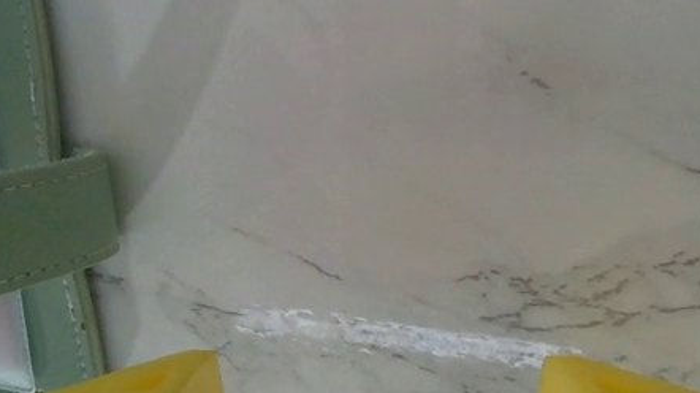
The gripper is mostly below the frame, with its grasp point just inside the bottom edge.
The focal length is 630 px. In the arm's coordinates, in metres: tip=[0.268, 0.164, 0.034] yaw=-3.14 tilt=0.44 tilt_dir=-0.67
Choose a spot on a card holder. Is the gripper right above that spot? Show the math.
Card holder: pixel (34, 219)
Where the gripper would land: (425, 319)
Gap right in the picture ≈ -0.072 m
Gap up in the picture ≈ 0.018 m
Picture right, in the arm's axes = (cos(yaw), sin(yaw)) = (cos(-3.14), sin(-3.14)) = (-1.000, -0.002)
Picture up, in the arm's axes = (-sin(yaw), cos(yaw)) = (0.002, -1.000)
Move = gap right × picture right + gap up × picture up = -0.072 × (-1.000, -0.002) + 0.018 × (0.002, -1.000) = (0.072, -0.018) m
Target = tip + move = (0.268, 0.164) + (0.072, -0.018) = (0.340, 0.146) m
Distance to move = √(0.072² + (-0.018)²) = 0.074 m
Lined up (within 0.02 m)? 0.074 ≥ 0.02, so no
